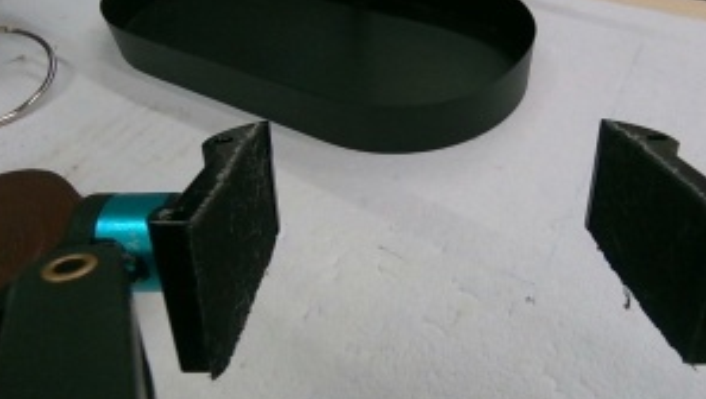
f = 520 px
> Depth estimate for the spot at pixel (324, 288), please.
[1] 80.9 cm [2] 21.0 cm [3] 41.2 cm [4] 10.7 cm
[2] 21.0 cm
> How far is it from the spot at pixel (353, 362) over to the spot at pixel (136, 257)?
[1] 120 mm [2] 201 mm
[1] 120 mm
